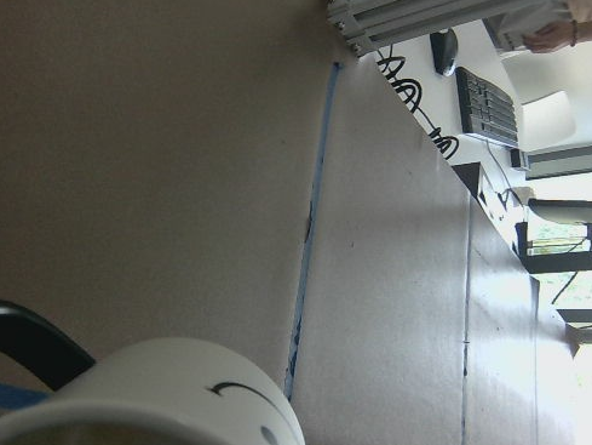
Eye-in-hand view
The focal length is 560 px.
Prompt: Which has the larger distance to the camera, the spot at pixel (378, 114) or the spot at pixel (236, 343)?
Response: the spot at pixel (378, 114)

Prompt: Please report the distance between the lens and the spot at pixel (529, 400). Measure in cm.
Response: approx. 100.9 cm

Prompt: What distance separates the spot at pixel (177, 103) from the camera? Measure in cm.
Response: approx. 34.8 cm

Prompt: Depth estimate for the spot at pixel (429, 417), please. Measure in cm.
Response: approx. 63.1 cm

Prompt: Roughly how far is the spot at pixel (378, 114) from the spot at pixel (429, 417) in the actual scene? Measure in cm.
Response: approx. 33.6 cm

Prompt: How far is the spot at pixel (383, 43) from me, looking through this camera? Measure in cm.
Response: approx. 53.0 cm

